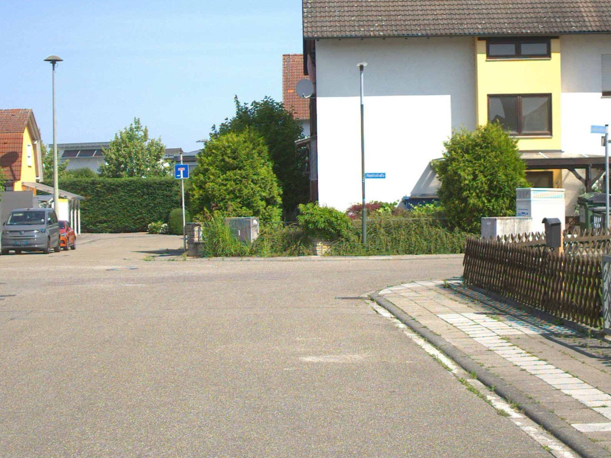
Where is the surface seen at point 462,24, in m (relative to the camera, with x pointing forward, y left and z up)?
(42.17, -5.02, 6.48)

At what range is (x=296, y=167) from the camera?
172ft

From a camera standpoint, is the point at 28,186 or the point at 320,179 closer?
the point at 320,179

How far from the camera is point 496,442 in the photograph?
833 cm

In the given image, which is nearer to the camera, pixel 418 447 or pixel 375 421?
pixel 418 447

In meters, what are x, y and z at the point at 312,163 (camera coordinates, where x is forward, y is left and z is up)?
(49.30, -0.25, 2.43)

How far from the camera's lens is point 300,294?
21.0m

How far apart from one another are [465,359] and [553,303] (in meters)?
4.25

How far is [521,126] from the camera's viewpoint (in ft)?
138

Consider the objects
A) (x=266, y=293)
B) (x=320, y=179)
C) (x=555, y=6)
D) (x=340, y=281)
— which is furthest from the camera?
(x=320, y=179)

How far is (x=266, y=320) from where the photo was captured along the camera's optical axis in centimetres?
1645

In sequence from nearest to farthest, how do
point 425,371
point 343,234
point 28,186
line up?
point 425,371 → point 343,234 → point 28,186

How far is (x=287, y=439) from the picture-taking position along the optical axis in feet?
27.1

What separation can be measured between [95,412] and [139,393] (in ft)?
2.55

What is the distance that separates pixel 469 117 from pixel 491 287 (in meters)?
22.7

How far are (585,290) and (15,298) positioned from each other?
9.87 metres

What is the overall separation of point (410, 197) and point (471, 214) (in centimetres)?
724

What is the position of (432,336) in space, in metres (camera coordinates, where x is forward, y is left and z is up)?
(14.78, -1.42, -1.20)

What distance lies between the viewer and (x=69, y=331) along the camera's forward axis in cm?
1516

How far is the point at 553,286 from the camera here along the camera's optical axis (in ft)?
54.6

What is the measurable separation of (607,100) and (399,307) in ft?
85.8

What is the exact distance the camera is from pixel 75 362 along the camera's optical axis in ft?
39.8

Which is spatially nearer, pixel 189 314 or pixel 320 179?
pixel 189 314
